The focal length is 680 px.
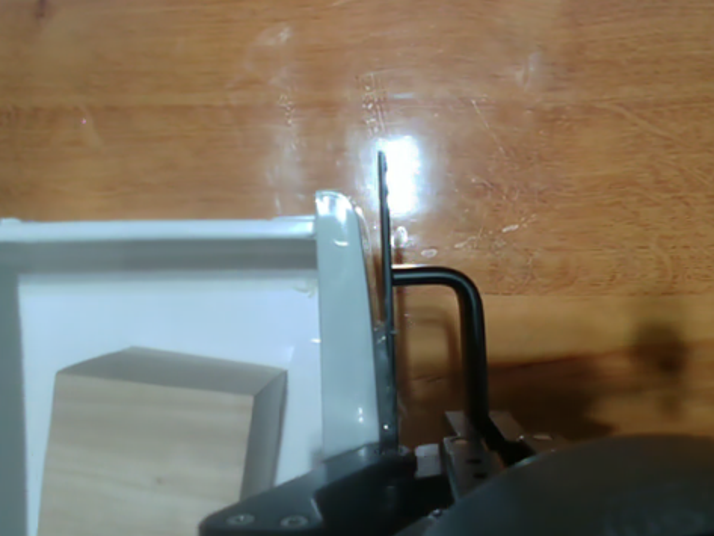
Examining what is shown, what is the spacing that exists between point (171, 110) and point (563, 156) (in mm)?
209

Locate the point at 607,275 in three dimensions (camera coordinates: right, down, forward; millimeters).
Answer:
(130, 4, 353)

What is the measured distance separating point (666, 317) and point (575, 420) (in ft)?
0.231

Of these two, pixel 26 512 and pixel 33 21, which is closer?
pixel 26 512

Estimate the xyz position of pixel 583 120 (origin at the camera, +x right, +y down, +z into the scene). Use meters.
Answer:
(0.117, -0.076, 0.354)

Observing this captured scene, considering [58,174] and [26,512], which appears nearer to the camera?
[26,512]

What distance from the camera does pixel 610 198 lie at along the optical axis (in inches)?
13.90

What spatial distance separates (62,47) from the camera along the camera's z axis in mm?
373

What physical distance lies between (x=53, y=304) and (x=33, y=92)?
4.83 inches

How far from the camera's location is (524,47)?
356 mm

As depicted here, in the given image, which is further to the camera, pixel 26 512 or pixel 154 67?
pixel 154 67

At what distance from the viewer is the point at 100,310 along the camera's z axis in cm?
33.3

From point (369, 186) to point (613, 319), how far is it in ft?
0.475

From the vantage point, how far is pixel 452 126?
1.176ft

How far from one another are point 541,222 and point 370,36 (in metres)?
0.132

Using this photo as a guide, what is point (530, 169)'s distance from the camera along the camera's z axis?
356mm

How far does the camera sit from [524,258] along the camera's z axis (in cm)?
35.6

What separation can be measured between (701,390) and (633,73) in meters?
0.167

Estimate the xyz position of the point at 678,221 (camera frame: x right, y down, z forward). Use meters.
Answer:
(0.165, -0.024, 0.351)

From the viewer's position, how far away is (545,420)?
1.169 feet

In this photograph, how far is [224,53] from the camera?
1.202 ft
